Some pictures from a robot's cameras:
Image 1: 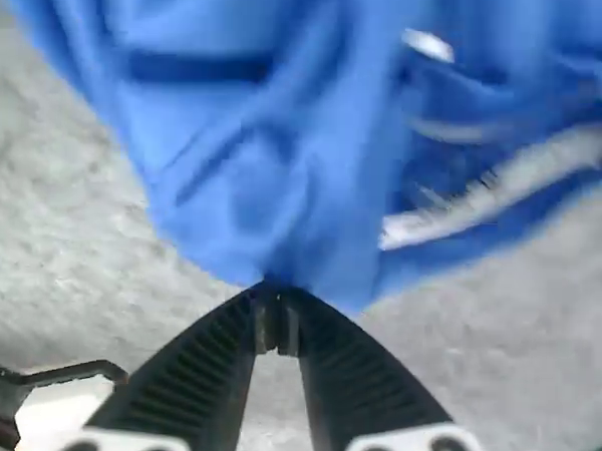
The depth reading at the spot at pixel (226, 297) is 216 millimetres.
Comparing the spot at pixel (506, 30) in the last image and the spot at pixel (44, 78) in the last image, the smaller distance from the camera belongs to the spot at pixel (506, 30) in the last image.
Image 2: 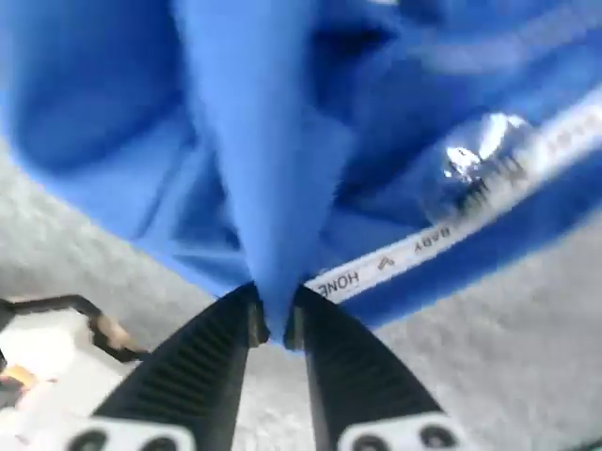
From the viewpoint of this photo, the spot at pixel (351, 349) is 105 millimetres away.
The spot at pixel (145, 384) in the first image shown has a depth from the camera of 90 millimetres.
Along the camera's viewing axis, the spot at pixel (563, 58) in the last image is 119 millimetres out.
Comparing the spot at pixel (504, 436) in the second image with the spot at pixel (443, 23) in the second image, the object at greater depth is the spot at pixel (504, 436) in the second image.
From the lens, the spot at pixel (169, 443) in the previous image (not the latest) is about 76 millimetres away.
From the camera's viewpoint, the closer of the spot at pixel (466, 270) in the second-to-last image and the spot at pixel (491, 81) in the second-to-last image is the spot at pixel (491, 81) in the second-to-last image.
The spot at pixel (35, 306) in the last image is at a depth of 242 millimetres.
